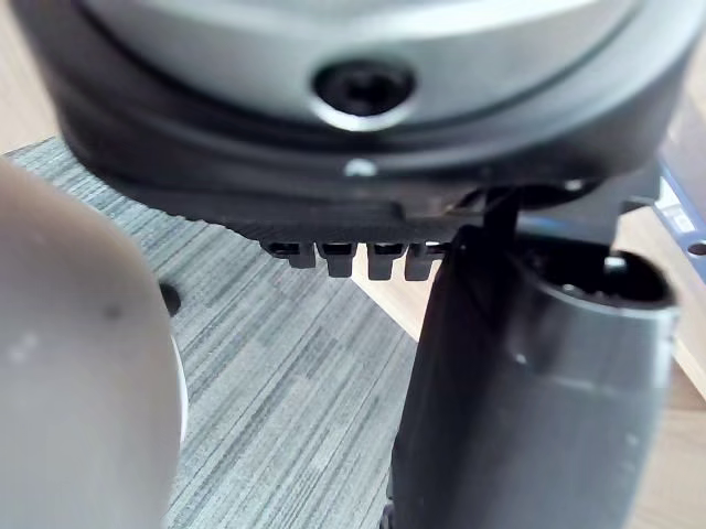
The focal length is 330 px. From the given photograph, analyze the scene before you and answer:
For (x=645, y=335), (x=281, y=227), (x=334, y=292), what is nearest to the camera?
(x=645, y=335)

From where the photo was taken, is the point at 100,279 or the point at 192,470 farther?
the point at 192,470

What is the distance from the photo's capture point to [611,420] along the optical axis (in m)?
0.043

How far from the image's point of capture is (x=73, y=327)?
0.090 meters

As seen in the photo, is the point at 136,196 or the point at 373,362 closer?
the point at 136,196

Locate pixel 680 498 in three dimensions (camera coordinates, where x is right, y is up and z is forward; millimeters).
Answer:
(381, -262, 393)

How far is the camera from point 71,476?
0.280ft

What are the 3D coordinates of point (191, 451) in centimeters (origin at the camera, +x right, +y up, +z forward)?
(-26.8, -25.5, 50.4)

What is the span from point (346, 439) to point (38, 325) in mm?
614

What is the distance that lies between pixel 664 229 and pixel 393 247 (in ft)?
1.446

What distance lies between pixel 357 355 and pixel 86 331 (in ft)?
1.936

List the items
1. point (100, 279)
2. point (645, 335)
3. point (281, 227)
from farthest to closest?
point (100, 279)
point (281, 227)
point (645, 335)

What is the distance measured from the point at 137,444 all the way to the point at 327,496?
0.583 metres

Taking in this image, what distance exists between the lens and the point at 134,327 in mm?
110

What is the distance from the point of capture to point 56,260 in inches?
3.57

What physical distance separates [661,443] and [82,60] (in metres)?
0.634

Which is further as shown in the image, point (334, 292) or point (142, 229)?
point (334, 292)

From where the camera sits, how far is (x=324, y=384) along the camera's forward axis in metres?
0.623

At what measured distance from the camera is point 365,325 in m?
0.686

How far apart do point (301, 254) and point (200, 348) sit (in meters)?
0.479

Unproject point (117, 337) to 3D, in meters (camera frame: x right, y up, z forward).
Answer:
(-0.077, -0.017, 0.102)

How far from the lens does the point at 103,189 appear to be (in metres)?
0.509

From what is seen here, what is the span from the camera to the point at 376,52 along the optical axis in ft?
0.132
